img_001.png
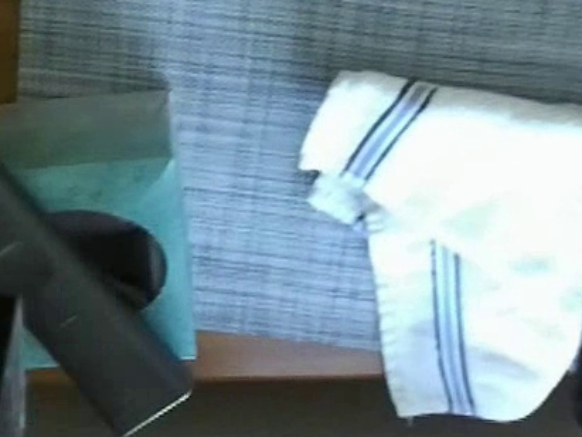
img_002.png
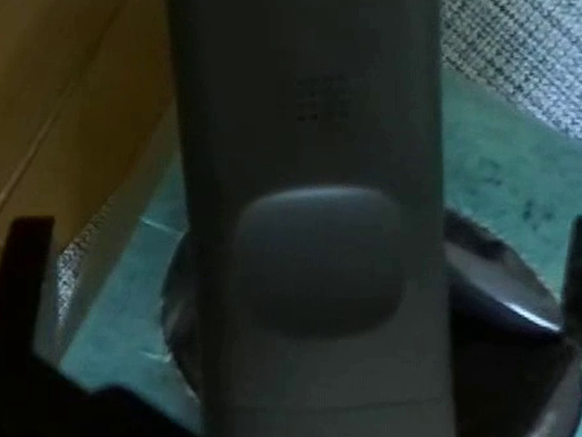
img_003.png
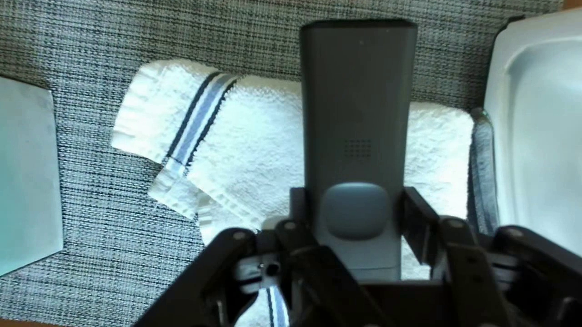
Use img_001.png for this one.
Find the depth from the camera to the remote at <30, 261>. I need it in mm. 489
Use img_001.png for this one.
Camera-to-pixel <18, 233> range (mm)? 483
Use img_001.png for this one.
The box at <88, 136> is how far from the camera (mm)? 536
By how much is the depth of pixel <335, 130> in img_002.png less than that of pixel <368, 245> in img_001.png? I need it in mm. 493
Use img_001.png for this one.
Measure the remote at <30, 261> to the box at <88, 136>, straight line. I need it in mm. 82
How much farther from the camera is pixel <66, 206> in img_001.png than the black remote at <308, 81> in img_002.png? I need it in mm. 339
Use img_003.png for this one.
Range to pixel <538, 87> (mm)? 181
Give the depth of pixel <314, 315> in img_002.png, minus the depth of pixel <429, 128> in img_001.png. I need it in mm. -433
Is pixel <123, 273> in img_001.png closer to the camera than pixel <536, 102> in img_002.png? no
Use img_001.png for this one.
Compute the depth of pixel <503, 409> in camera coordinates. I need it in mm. 696
